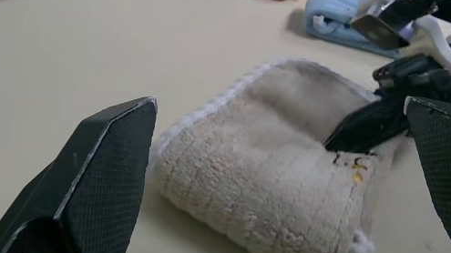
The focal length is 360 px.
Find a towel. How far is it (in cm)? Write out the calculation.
Pixel: (266, 167)
Edges: (199, 108), (374, 209)
Span in the image = sqrt((374 - 199)^2 + (209 - 108)^2) = 202 px
True span ≈ 11.8 cm
Distance from the camera = focal length * true span / span in the image = 360 * 11.8 / 202 = 21.0 cm
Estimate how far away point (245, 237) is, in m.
0.174
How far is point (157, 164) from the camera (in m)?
0.190
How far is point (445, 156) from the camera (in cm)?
8.2
